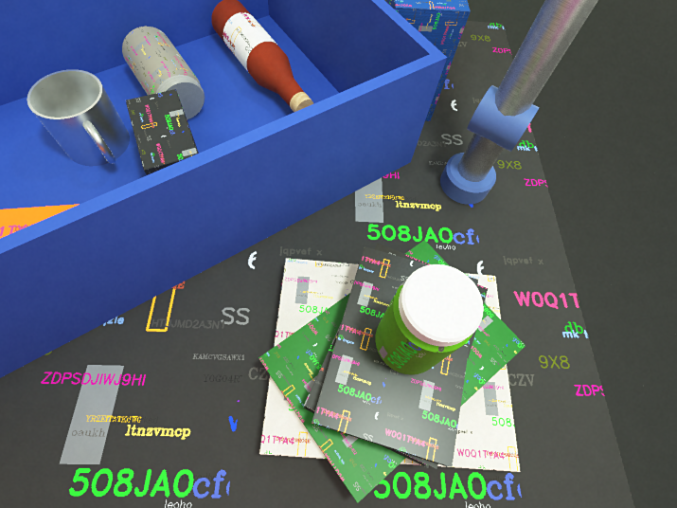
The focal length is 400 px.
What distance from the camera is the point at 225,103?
603mm

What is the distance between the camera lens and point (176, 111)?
487 mm

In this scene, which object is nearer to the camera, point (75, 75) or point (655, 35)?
point (75, 75)

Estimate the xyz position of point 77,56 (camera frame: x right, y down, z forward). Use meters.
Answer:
(-0.379, -0.286, 0.579)

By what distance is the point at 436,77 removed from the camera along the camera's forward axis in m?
0.45

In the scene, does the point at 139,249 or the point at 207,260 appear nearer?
the point at 139,249

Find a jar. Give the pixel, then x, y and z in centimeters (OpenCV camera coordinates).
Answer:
(162, 67), at (-23.3, -24.6, 52.9)

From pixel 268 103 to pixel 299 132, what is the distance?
0.26 meters

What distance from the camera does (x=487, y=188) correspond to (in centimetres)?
52.8

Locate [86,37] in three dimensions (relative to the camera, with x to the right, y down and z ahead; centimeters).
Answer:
(-35.8, -30.7, 56.8)

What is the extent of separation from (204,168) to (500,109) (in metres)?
0.32

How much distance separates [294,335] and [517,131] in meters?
0.32

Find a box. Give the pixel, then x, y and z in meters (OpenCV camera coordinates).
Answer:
(161,130), at (-0.210, -0.146, 0.472)

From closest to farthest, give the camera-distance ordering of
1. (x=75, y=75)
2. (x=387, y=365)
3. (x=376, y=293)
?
(x=387, y=365), (x=376, y=293), (x=75, y=75)

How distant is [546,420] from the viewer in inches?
16.93

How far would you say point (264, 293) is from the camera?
1.555ft

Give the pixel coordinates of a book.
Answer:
[382,390]

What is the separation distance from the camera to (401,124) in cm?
48.3

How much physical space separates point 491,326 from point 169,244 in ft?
1.14

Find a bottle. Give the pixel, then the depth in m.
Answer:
[258, 52], 0.576 m

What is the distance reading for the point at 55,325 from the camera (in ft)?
1.30
